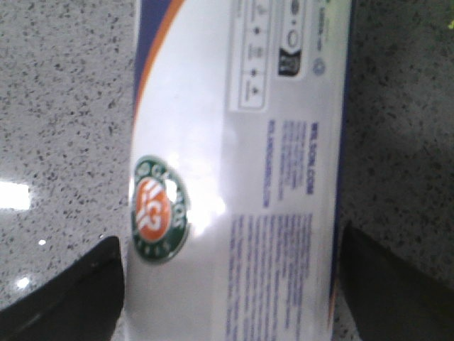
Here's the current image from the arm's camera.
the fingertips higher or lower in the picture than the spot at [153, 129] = Lower.
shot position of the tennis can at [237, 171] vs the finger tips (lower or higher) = Higher.
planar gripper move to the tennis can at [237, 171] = 1 mm to the right, 37 mm up.
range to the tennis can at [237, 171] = 90 mm.
